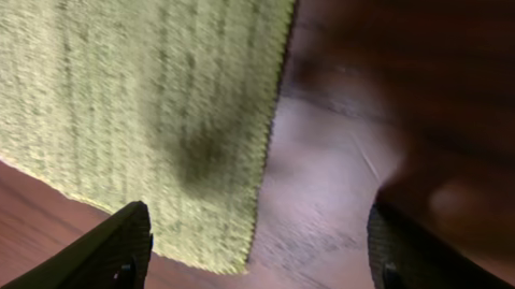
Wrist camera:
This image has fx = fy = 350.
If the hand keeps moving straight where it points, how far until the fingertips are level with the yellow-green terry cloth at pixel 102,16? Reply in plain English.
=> Along the tool axis, the yellow-green terry cloth at pixel 102,16 sits beyond the tool tip by 3.6 cm.
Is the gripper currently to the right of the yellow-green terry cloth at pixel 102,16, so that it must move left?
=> yes
